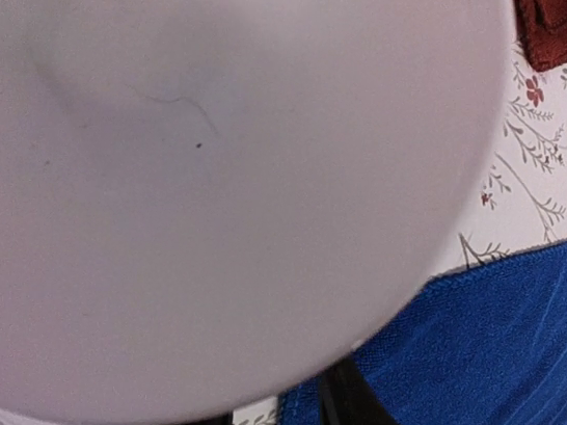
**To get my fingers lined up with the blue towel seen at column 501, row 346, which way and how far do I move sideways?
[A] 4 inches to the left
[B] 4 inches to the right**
[B] 4 inches to the right

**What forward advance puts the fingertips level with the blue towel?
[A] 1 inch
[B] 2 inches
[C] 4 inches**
[A] 1 inch

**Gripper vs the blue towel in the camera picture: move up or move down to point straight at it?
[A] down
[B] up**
[A] down

